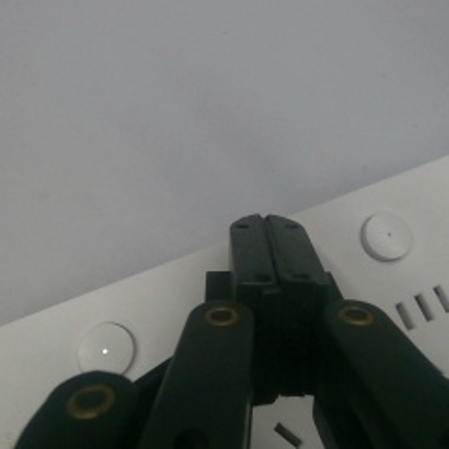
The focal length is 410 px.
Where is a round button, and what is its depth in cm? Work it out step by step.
Position in the image: (388, 238)
Opposite edges: (363, 226), (408, 248)
Apparent size = sqrt((408 - 363)**2 + (248 - 226)**2) = 50 px
Actual size ~ 1.5 cm
Distance = focal length * actual size / apparent size = 410 * 1.5 / 50 = 12.3 cm
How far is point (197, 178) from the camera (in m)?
0.156
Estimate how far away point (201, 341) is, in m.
0.063
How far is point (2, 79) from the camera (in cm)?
16.6
